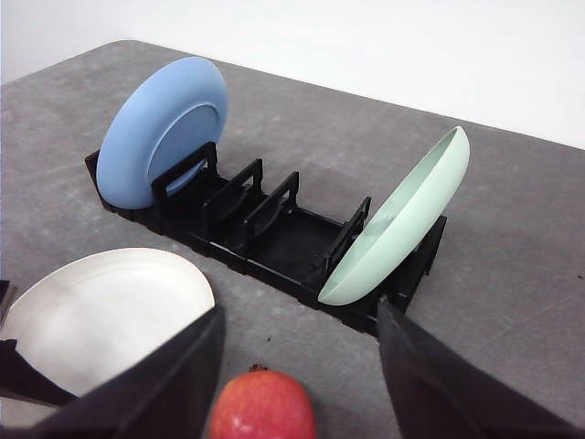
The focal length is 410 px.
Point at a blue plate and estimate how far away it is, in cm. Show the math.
Location: (175, 113)
Endpoints: (99, 190), (219, 73)
Size in pixels = sqrt((219 - 99)**2 + (190 - 73)**2) = 168 px
Physical size ~ 17.9 cm
Distance from the camera = focal length * physical size / size in pixels = 410 * 17.9 / 168 = 43.7 cm
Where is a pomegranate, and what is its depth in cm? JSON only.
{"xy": [262, 404], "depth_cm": 28.2}
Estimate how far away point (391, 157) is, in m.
0.630
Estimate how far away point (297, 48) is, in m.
0.796
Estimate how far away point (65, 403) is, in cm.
27.7
